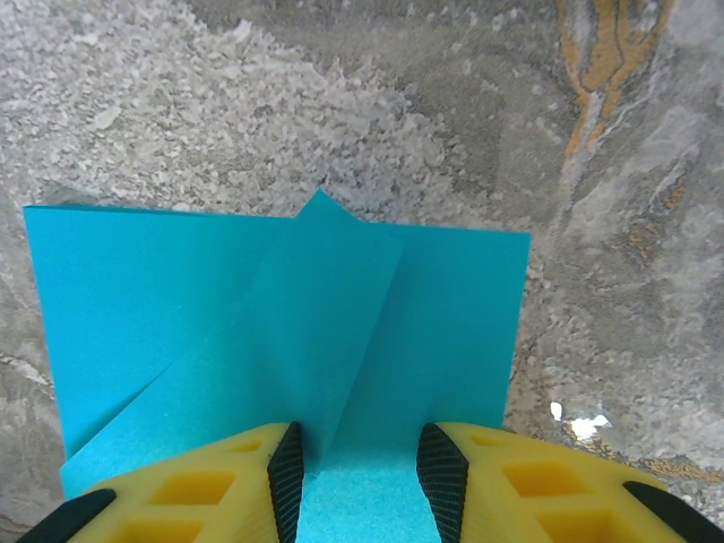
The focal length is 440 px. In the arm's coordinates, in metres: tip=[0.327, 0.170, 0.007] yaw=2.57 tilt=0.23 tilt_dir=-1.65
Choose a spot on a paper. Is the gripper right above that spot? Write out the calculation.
Paper: pixel (283, 306)
Spot straight below the gripper: (368, 439)
Error right in the image ≈ -0.016 m
Error up in the image ≈ 0.030 m
Image right, in the arm's axes = (cos(yaw), sin(yaw)) = (cos(2.57), sin(2.57)) = (-0.841, 0.541)
Image up, in the arm's axes = (-sin(yaw), cos(yaw)) = (-0.541, -0.841)
Move = error right × image right + error up × image up = -0.016 × (-0.841, 0.541) + 0.030 × (-0.541, -0.841) = (-0.003, -0.034) m
Goal = tip + move = (0.327, 0.170) + (-0.003, -0.034) = (0.324, 0.136) m
Length of the move = √((-0.003)² + (-0.034)²) = 0.034 m
Lined up (within 0.02 m)? 0.034 ≥ 0.02, so no
